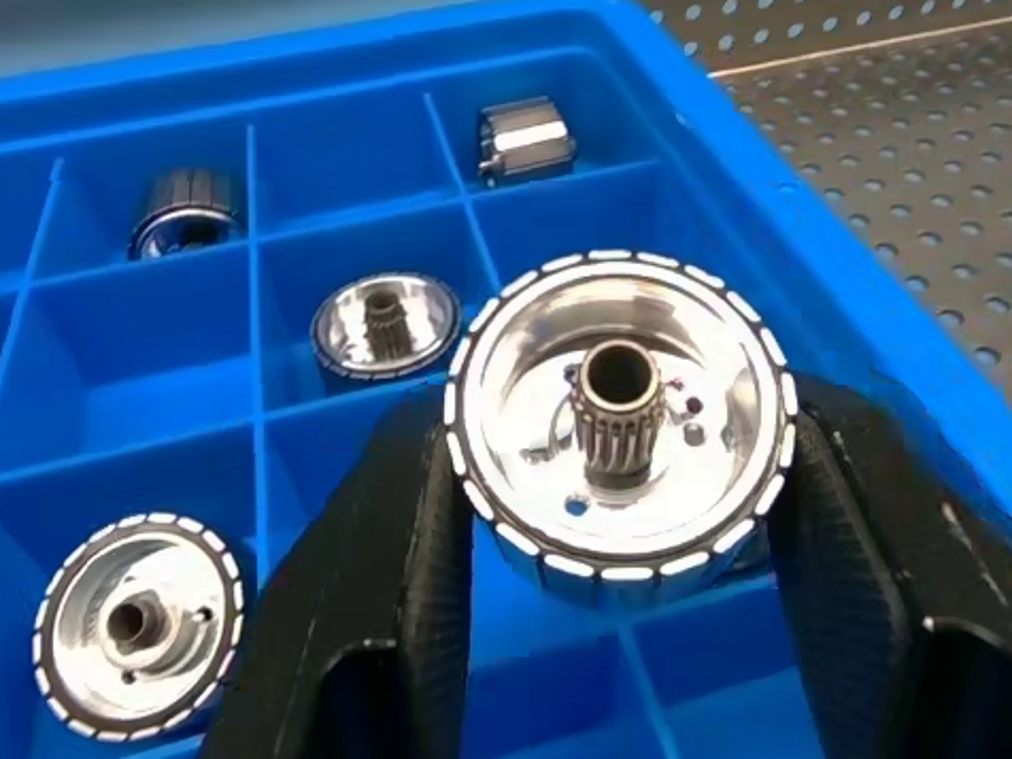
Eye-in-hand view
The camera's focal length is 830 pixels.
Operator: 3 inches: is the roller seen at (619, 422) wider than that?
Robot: No.
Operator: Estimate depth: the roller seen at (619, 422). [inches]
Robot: 3.4 inches, roughly.
